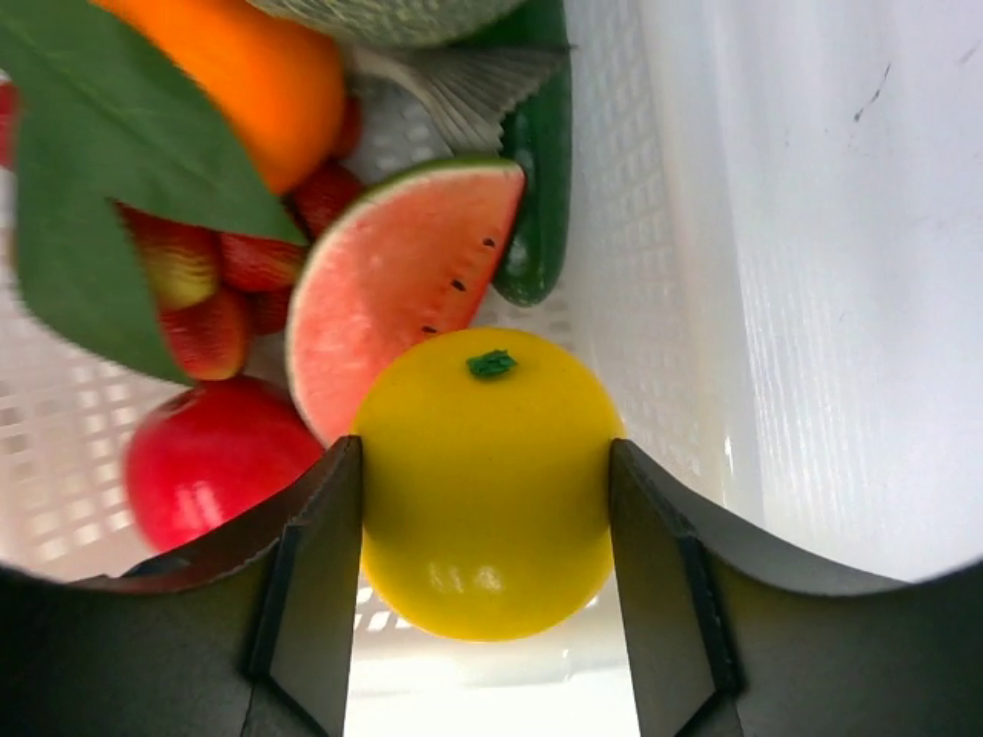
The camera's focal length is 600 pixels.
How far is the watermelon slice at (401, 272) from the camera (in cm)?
21.6
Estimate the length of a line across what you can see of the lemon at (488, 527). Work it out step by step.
Physical span ≈ 7.6 cm
Edge pixels: (488, 329), (488, 641)
Span in the image = 641 − 329 = 312 px
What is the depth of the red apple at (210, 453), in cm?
21.8
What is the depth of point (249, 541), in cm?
8.4
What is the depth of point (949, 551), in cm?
25.9
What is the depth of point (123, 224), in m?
0.164
